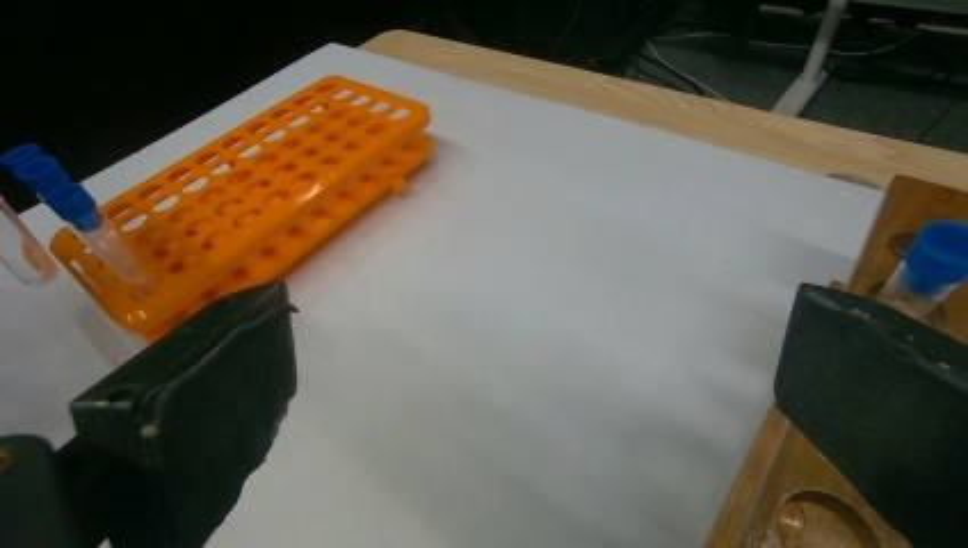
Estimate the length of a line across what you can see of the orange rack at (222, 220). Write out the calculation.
Physical span ≈ 24.0 cm
Edge pixels: (94, 295), (422, 106)
Span in pixels = sqrt((422 - 94)^2 + (295 - 106)^2) = 379 px
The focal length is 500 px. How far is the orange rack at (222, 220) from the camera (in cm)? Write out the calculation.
Depth = focal length * physical span / span in pixels = 500 * 24.0 / 379 = 31.7 cm
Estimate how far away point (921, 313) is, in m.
0.157
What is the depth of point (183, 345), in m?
0.064
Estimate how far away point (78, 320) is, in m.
0.334
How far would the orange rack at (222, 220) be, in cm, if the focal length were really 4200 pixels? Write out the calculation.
Depth = focal length * physical span / span in pixels = 4200 * 24.0 / 379 = 266.0 cm
